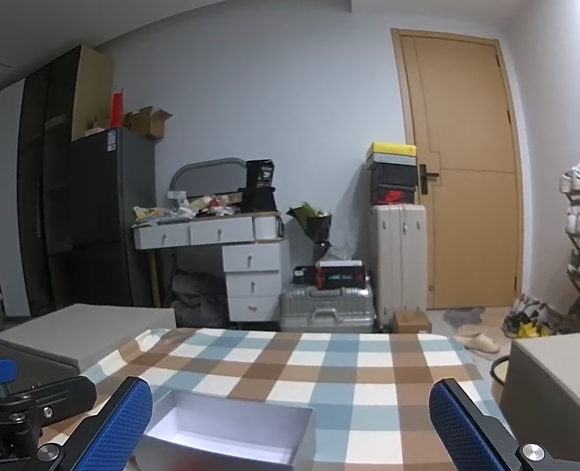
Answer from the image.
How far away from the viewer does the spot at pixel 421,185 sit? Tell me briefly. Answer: 7.1 feet from the camera.
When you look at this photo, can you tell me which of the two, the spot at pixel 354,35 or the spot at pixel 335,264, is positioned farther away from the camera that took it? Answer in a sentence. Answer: The more distant is the spot at pixel 354,35.
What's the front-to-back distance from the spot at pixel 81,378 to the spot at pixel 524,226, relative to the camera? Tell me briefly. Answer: Around 6.2 feet deeper.
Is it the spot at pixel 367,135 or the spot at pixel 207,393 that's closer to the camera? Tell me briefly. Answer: Should be the spot at pixel 207,393.
